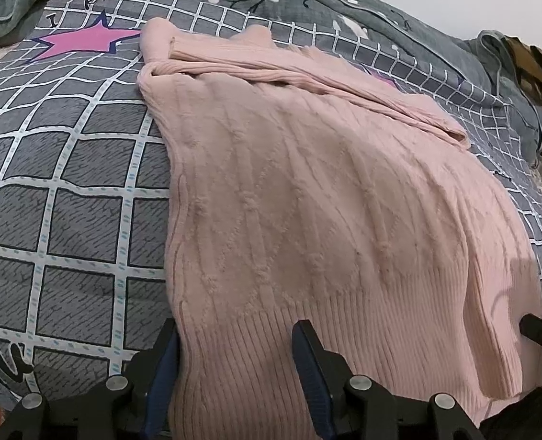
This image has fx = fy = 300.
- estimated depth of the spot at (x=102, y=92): 17.2 cm.
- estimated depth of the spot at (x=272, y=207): 13.4 cm.
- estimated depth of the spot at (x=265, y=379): 10.6 cm.
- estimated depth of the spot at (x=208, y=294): 11.6 cm.
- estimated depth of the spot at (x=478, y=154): 34.2 cm.
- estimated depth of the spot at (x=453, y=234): 16.5 cm.
